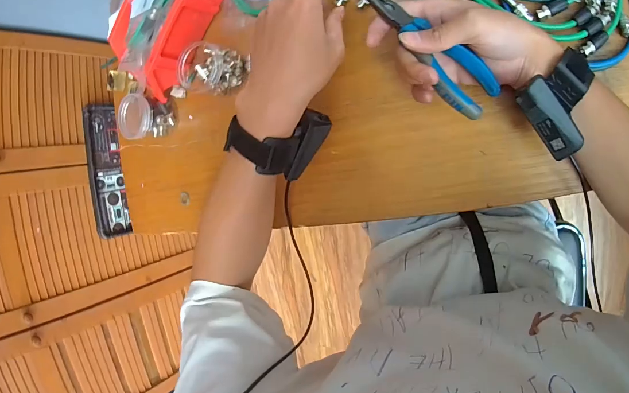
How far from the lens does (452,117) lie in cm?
32.9

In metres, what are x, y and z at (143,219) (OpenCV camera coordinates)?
(-0.287, 0.042, 0.547)

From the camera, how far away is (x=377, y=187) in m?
0.375

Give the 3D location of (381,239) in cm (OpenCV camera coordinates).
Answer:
(10.4, 6.7, 53.7)

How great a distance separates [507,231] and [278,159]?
0.345m

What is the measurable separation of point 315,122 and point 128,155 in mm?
378

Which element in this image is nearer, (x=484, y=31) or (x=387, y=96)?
(x=484, y=31)

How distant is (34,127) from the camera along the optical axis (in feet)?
2.332

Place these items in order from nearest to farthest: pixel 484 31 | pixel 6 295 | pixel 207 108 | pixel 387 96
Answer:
pixel 484 31, pixel 387 96, pixel 207 108, pixel 6 295

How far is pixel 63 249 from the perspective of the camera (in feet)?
2.553

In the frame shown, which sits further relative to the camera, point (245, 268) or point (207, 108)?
point (207, 108)

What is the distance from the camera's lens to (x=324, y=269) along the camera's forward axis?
1.250 meters

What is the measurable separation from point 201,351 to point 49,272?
2.431ft

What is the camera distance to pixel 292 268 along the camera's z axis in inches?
51.77

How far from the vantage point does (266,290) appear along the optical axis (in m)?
1.396

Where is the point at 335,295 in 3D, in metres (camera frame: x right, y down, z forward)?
(0.081, 0.362, 1.266)

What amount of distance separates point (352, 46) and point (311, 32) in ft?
0.353

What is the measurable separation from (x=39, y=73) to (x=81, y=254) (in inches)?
20.76

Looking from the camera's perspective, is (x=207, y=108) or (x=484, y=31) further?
(x=207, y=108)

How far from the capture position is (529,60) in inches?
9.61

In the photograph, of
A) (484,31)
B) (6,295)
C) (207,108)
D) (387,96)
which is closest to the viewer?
(484,31)

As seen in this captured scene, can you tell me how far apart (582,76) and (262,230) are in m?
0.335

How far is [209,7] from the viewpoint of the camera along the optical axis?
405mm
